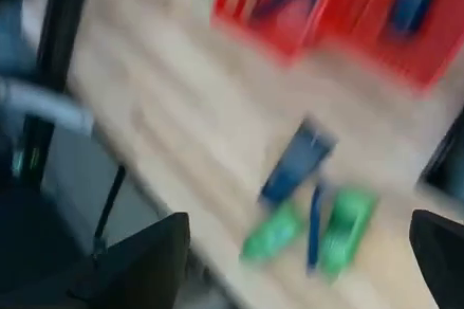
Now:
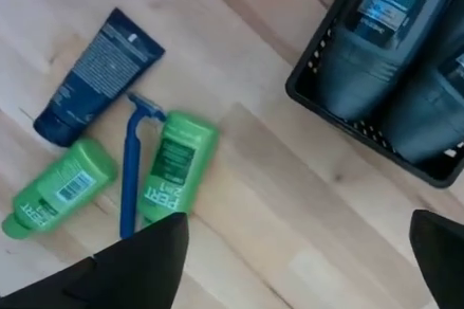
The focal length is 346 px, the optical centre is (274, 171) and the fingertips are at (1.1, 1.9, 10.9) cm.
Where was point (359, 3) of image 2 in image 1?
out of view
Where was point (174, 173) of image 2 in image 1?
[343, 229]
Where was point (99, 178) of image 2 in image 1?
[295, 231]
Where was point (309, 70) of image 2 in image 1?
[438, 165]
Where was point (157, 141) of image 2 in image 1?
[331, 208]
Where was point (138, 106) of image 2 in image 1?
[320, 184]
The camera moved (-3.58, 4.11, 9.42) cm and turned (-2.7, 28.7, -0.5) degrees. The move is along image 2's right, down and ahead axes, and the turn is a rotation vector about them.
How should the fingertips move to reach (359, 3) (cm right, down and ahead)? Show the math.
In image 1: out of view, so can't triangulate
Estimated depth ≈ 17.5 cm
Right of the camera = (x - centre x) * depth / focal length = (359 - 274) * 17.5 / 346 = 4.3 cm
Down from the camera = (y - centre y) * depth / focal length = (3 - 171) * 17.5 / 346 = -8.5 cm
From the fingertips = (right, down, depth) - fingertips = (4.3, -8.5, 17.5) - (1.1, 1.9, 10.9) = (3.2, -10.4, 6.6) cm
Would closing now pinch that exact spot? no
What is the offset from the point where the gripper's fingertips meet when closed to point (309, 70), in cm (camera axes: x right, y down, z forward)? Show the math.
In image 1: (438, 165)
Lens distortion: small
With the camera's turn undone = (438, 165) rotated by (2.7, -28.7, 0.5) degrees = (254, 150)
Disparity in y = 150 - 70 = 80 px
Pixels from centre = 150 - 171 = -21 px
Depth = (focal length * move down - pixels from centre * move ahead) / disparity = (346 * 4.11 - (-21) * 9.42) / 80 = (1422.06 - (-197.82)) / 80 = 1619.88 / 80 = 20.2 cm
Right of the camera = (x - centre x) * depth / focal length = (309 - 274) * 20.2 / 346 = 2.0 cm
Down from the camera = (y - centre y) * depth / focal length = (70 - 171) * 20.2 / 346 = -5.9 cm
From the fingertips = (right, down, depth) - fingertips = (2.0, -5.9, 20.2) - (1.1, 1.9, 10.9) = (0.9, -7.8, 9.3) cm
Would closing now pinch that exact spot? no
